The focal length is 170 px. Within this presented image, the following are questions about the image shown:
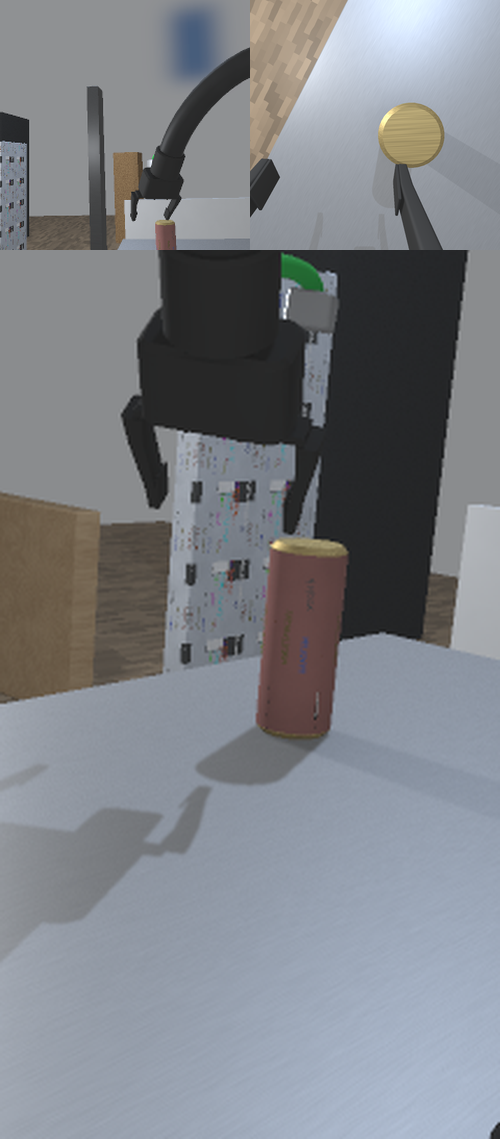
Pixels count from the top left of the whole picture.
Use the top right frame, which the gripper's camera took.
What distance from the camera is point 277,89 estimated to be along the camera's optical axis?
94.5 centimetres

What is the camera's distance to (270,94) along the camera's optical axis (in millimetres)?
951

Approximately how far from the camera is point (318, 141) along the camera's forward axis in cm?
28.2

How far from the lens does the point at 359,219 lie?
283 millimetres

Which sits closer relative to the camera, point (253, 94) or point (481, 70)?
point (481, 70)

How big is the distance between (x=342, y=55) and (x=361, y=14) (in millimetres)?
69

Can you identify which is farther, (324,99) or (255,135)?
(255,135)

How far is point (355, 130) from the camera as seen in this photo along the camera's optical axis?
0.276m

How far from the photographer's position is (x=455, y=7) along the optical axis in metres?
0.253

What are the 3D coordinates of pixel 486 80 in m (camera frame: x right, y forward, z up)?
(0.165, 0.255, 0.065)

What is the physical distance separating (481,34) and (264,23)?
109.4cm

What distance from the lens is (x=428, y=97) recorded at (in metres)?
0.264

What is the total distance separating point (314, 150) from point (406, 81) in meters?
0.183

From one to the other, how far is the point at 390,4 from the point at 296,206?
0.357 metres

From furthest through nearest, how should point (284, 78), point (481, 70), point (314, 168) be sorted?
1. point (284, 78)
2. point (314, 168)
3. point (481, 70)

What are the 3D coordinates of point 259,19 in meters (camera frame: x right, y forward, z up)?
(-0.623, 0.933, 0.570)

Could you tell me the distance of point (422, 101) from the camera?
265mm
